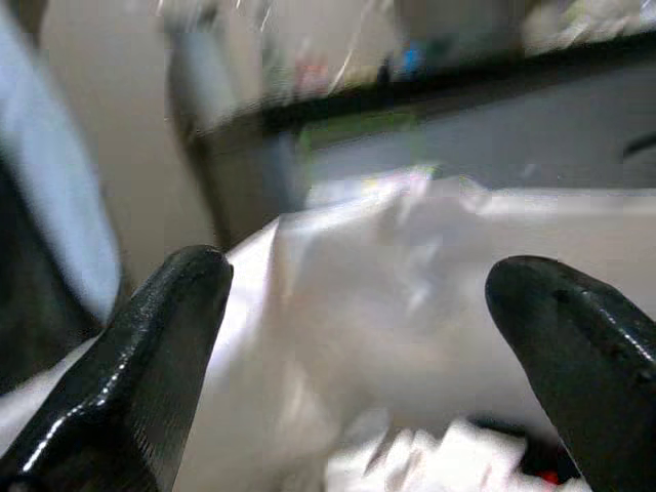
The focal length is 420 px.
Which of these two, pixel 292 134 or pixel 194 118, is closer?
pixel 292 134

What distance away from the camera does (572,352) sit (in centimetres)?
7.3

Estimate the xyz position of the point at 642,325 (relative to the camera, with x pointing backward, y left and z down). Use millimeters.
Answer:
(-67, -52, 14)

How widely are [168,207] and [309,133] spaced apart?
1.720 feet

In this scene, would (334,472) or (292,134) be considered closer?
(334,472)

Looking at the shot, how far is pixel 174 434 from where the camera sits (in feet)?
0.228

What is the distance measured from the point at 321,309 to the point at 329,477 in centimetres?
15.4

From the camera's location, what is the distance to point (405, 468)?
0.349 metres

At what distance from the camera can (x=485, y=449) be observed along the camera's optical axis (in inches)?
13.03

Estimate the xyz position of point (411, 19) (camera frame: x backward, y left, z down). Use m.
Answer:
(-0.849, -0.178, -0.452)

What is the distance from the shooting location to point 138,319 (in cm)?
6.7

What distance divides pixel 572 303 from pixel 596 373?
0.49 inches

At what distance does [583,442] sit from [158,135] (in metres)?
0.981

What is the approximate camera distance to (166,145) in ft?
3.046

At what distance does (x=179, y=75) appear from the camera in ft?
2.848

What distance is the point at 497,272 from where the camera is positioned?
100 mm

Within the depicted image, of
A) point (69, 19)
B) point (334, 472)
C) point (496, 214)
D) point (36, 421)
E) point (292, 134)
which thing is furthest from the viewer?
point (69, 19)

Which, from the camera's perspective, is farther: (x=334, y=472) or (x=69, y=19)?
(x=69, y=19)

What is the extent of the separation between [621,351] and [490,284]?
40mm

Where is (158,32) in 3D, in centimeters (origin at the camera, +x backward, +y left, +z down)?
(-88.5, 35.6, -44.4)

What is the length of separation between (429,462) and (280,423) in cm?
13.0

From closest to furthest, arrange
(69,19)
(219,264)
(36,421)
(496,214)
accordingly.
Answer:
(36,421) < (219,264) < (496,214) < (69,19)

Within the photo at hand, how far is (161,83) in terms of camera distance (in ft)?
2.987
